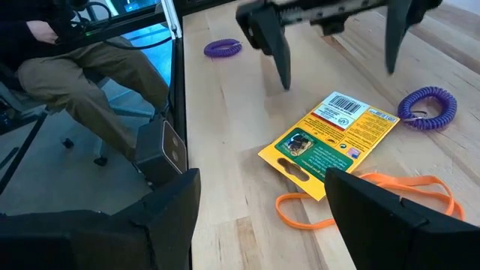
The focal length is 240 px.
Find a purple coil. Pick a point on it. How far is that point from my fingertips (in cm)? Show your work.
Where the fingertips would meet: pixel (268, 175), depth ≈ 10.9 cm
Purple coil: pixel (433, 123), depth ≈ 21.5 cm
Forward = object depth - fingertip depth = 21.5 - 10.9 = 10.6 cm
Right of the fingertips ≈ 15.9 cm
Down from the fingertips ≈ -2.8 cm
Straight-line distance = √(forward² + right² + down²) = √(10.6² + 15.9² + (-2.8)²) = 19.3 cm
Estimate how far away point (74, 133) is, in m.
1.735
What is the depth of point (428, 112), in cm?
22.9
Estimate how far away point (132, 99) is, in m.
1.731
